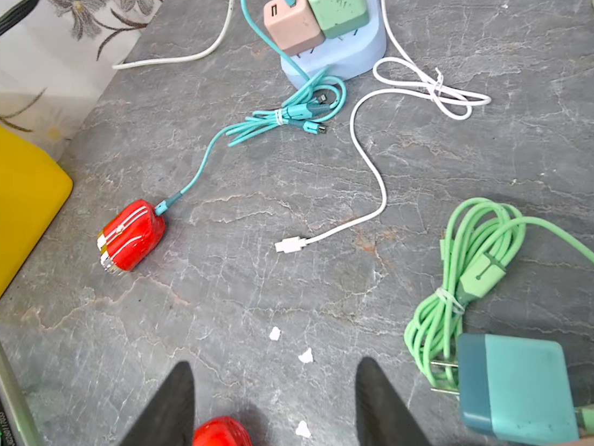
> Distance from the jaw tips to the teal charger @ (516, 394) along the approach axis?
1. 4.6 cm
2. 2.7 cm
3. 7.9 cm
1. 4.6 cm
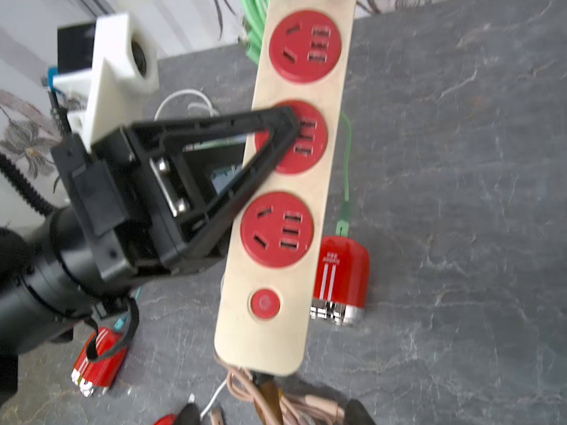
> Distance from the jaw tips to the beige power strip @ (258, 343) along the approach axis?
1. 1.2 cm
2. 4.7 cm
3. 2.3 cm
2. 4.7 cm
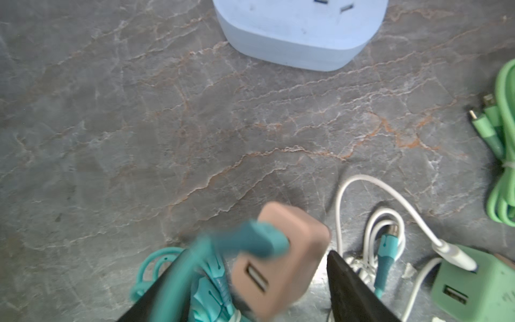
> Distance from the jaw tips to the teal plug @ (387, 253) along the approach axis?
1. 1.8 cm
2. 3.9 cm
1. 1.8 cm
